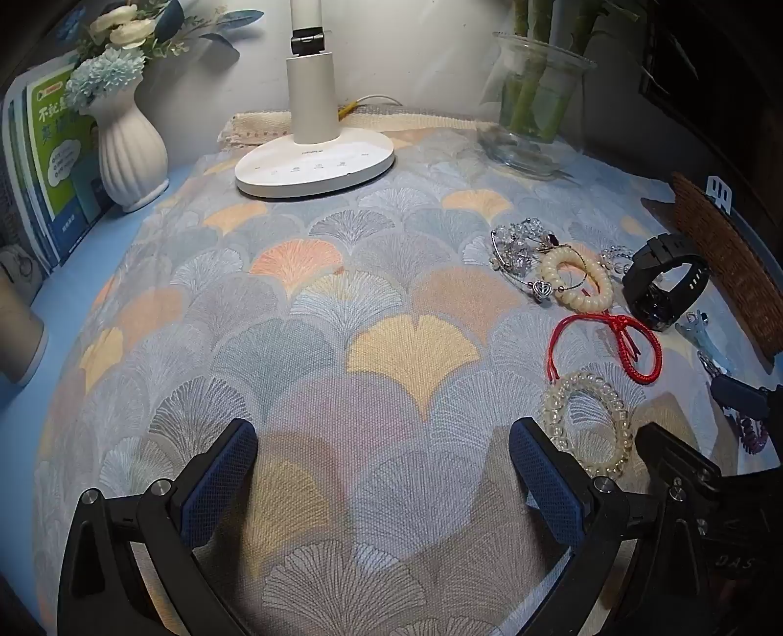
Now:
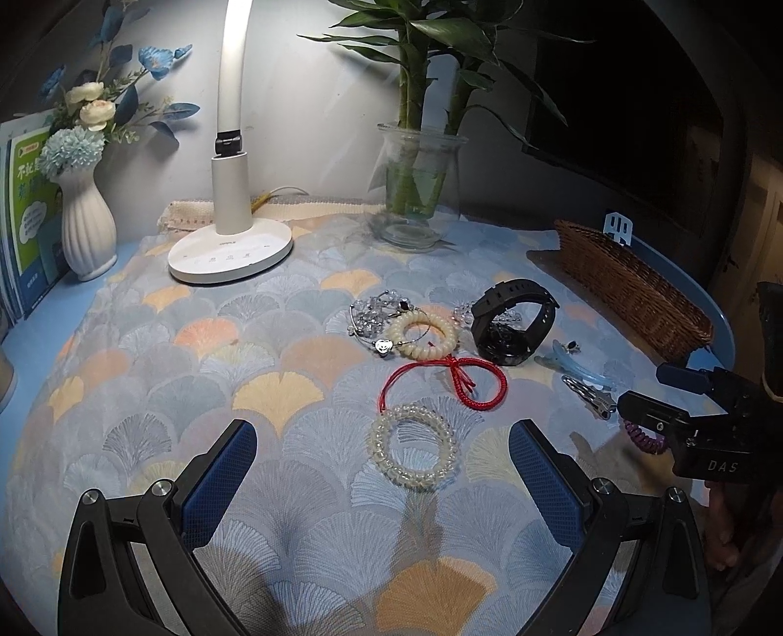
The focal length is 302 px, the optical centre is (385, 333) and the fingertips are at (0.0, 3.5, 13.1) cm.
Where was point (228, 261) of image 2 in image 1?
[317, 171]
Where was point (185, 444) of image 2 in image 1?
[275, 425]
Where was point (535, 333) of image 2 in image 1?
[680, 298]
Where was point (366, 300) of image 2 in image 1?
[508, 226]
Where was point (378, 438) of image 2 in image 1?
[555, 418]
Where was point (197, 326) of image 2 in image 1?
[282, 249]
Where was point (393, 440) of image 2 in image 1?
[566, 419]
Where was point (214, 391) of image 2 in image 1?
[316, 342]
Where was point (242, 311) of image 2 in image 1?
[345, 230]
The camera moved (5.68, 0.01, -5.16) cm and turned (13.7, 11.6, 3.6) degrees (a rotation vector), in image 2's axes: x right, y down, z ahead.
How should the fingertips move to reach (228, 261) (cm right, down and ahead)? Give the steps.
In image 1: (317, 171)
Lens distortion: too large to triangulate
Estimated depth ≈ 28.2 cm
Right of the camera ≈ -16.6 cm
Down from the camera ≈ -7.6 cm
Offset = (right, down, depth) - fingertips = (-16.6, -7.6, 28.2) - (0.0, 3.5, 13.1) = (-16.6, -11.1, 15.1) cm
Is that point where the fingertips would close? no
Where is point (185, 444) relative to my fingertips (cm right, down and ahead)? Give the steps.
In image 1: (275, 425)
Lens distortion: too large to triangulate
Estimated depth ≈ 14.2 cm
Right of the camera ≈ -11.9 cm
Down from the camera ≈ 6.6 cm
Offset = (right, down, depth) - fingertips = (-11.9, 6.6, 14.2) - (0.0, 3.5, 13.1) = (-11.9, 3.1, 1.1) cm
Is that point where the fingertips would close? no
